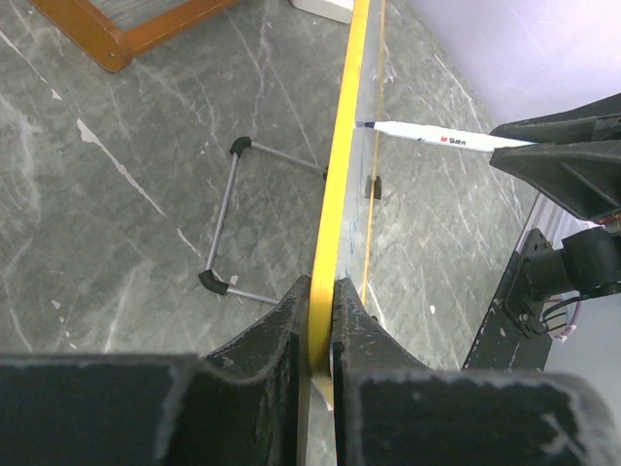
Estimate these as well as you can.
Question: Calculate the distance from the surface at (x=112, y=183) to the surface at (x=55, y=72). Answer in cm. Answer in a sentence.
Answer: Measured point to point, the surface at (x=112, y=183) and the surface at (x=55, y=72) are 10.1 cm apart.

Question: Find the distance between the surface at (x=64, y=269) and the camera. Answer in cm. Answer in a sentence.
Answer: Judging by eye, the surface at (x=64, y=269) is 30.2 cm from the camera.

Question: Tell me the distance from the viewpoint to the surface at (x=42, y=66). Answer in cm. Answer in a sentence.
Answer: Measured from the camera, the surface at (x=42, y=66) is 34.1 cm away.

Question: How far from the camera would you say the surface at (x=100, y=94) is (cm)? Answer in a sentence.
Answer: The surface at (x=100, y=94) has a depth from the camera of 35.8 cm.

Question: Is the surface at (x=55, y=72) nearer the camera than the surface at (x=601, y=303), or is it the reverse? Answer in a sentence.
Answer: Checking the surface at (x=55, y=72) against the surface at (x=601, y=303), the one with less depth is the surface at (x=55, y=72).

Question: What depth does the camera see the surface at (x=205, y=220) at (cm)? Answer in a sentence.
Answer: Relative to the camera, the surface at (x=205, y=220) sits at a depth of 36.9 cm.

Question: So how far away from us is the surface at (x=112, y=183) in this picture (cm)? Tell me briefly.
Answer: The depth of the surface at (x=112, y=183) is 33.9 cm.

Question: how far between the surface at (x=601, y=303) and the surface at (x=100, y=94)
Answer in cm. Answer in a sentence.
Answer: The actual distance between the surface at (x=601, y=303) and the surface at (x=100, y=94) is close to 82.4 cm.

